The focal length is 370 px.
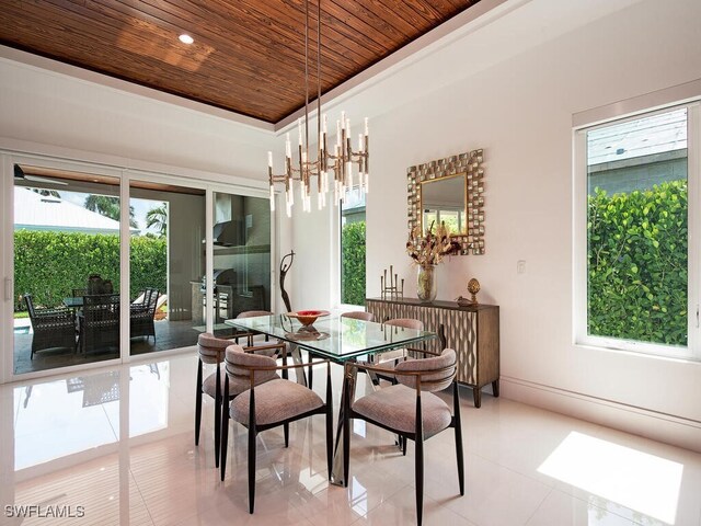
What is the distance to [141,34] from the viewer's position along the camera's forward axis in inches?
127

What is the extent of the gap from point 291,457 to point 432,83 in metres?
3.69

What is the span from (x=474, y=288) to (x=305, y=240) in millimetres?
3366

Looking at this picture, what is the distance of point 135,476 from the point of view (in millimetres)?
2232

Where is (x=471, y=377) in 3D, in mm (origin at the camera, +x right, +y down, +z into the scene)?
(1090, 1031, 3318)

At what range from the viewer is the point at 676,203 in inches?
104

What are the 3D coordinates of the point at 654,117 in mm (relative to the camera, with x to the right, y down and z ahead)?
(2269, -1084, 2750)

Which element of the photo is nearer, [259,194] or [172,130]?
[172,130]

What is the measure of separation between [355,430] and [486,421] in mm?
1085

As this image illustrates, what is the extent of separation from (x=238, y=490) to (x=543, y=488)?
1.73m

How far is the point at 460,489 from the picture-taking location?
6.68ft

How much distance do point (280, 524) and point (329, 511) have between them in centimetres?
25

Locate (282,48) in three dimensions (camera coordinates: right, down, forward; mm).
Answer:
(-643, -2011, 3459)

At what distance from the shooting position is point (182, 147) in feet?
16.8

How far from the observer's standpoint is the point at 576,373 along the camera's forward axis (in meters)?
3.07

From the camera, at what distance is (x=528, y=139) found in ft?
11.0

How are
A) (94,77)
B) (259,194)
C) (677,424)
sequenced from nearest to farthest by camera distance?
(677,424) → (94,77) → (259,194)

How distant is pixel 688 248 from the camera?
257 cm

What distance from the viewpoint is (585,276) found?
122 inches

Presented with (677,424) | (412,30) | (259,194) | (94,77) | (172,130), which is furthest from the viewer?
(259,194)

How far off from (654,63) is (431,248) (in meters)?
2.23

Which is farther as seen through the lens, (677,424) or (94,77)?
(94,77)

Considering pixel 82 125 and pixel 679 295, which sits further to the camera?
pixel 82 125
